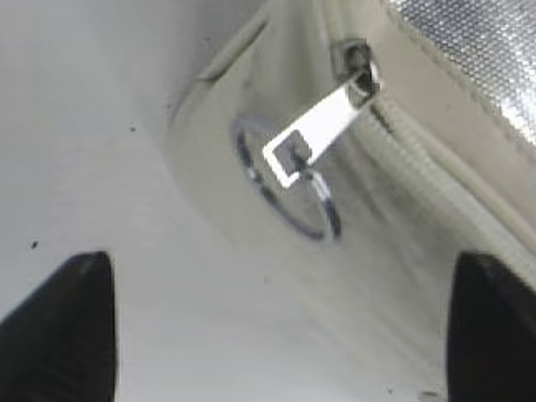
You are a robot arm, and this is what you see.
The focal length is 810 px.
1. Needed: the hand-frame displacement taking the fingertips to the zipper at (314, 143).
Right: 0.006 m, then up: 0.012 m, then forward: 0.040 m
